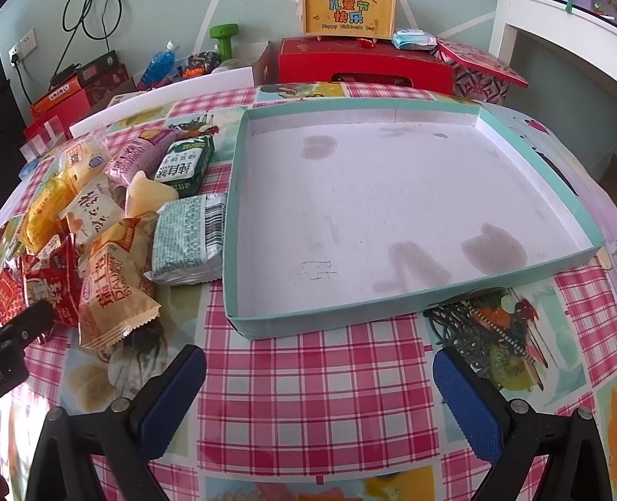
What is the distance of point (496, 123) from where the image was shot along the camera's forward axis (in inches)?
9.69

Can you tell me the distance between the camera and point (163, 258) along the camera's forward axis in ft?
0.481

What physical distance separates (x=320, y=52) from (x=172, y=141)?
311mm

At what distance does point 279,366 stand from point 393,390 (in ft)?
0.198

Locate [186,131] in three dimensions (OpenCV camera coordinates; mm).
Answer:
(-138, -136, 268)

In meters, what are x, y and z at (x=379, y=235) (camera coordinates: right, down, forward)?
(0.047, -0.010, 0.178)

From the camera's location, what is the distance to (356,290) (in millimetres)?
155

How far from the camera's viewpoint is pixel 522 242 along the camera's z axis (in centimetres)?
16.7

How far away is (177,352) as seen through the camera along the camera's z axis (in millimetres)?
137

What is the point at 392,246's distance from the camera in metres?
0.172

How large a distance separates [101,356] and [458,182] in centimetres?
30.9

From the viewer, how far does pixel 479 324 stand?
0.138 m

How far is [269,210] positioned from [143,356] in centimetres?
13.3

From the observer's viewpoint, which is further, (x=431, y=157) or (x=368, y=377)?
(x=431, y=157)

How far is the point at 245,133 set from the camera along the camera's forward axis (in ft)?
0.824

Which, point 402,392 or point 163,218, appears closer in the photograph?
point 402,392

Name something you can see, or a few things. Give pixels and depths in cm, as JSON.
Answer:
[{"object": "shallow teal tray", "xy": [535, 185], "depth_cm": 20.7}]

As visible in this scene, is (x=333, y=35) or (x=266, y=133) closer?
(x=266, y=133)
